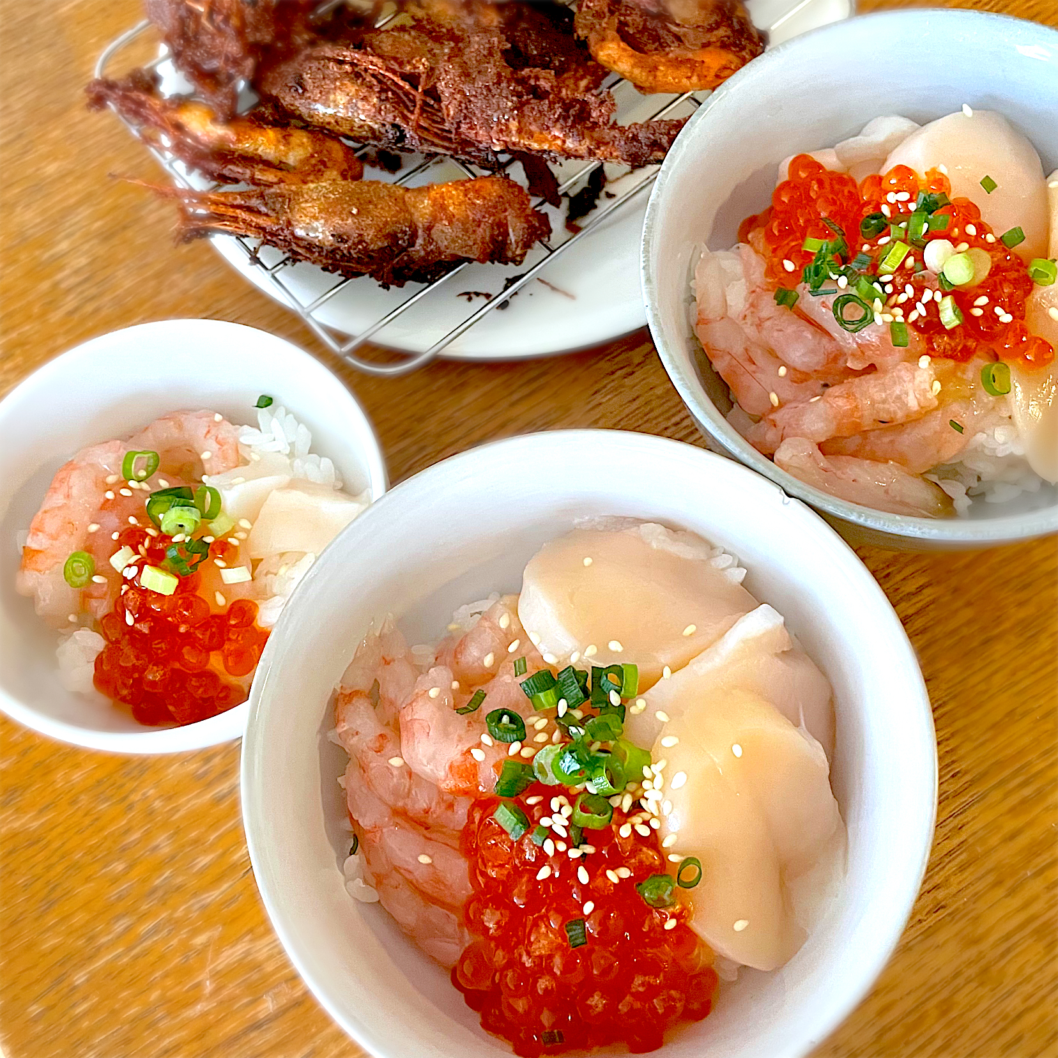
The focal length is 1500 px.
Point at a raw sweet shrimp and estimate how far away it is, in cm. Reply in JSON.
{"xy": [111, 507], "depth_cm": 33.0}
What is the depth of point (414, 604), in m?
0.310
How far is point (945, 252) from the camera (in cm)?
30.1
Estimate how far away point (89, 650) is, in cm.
32.8
